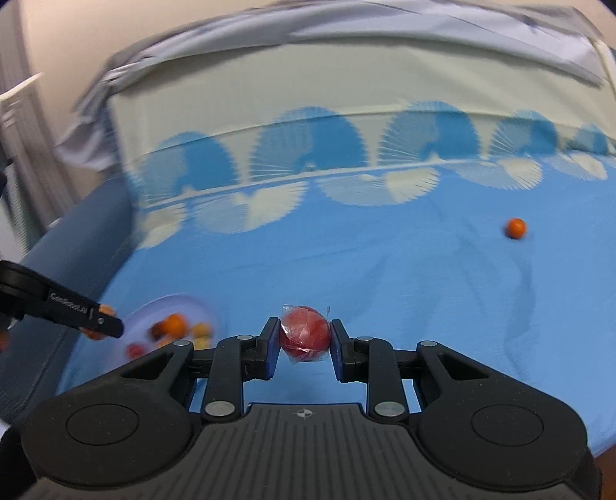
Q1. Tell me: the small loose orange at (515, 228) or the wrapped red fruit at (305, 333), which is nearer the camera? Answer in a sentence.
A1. It's the wrapped red fruit.

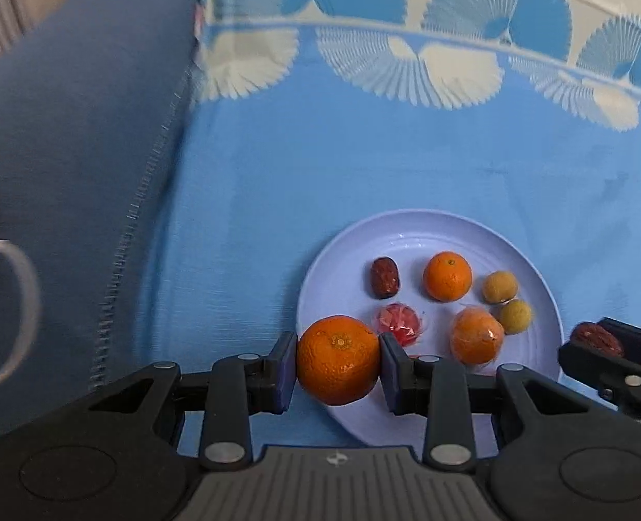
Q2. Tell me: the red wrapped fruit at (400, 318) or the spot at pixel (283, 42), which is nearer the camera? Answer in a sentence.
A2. It's the red wrapped fruit at (400, 318).

